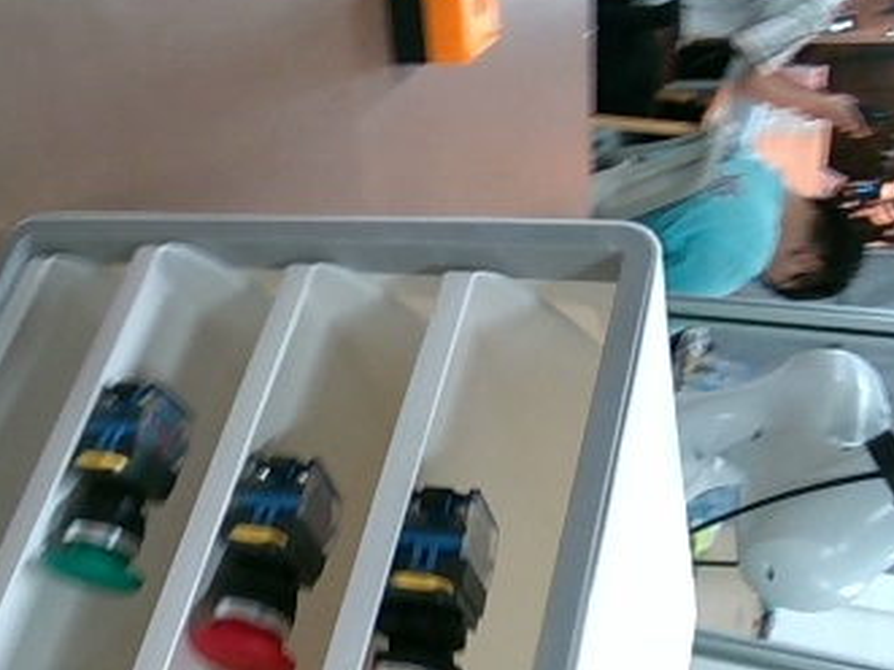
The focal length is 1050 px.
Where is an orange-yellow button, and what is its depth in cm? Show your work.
Location: (425, 620)
Opposite edges: (381, 603), (479, 620)
Size in pixels = √((479 - 381)² + (620 - 603)²) = 99 px
Real size ≈ 3.2 cm
Distance = focal length · real size / size in pixels = 1050 · 3.2 / 99 = 33.9 cm
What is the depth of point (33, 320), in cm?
45.5
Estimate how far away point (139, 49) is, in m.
0.551
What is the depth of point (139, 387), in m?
0.409
